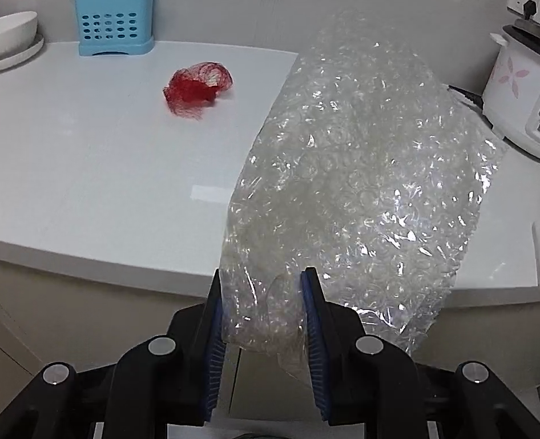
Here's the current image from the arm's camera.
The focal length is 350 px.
(1) I'd like to know the distance between point (450, 34) and point (65, 19).
A. 852 millimeters
B. 601 millimeters
Solution: A
(2) Is point (65, 19) set back farther from the camera than point (434, 355)?
A. Yes
B. No
Solution: A
(3) the camera and point (173, 3) less than 250 millimeters apart?
A. No
B. Yes
Solution: A
(4) Which is closer to the camera if you compare point (450, 34) and point (79, 131)?
A. point (79, 131)
B. point (450, 34)
Solution: A
(5) How far off is point (465, 349) from whoever took this picture?
A. 480 millimeters
B. 219 millimeters
Solution: A
(6) Give the depth of point (402, 16) relative to the camera.
A. 349 millimeters
B. 599 millimeters
Solution: B
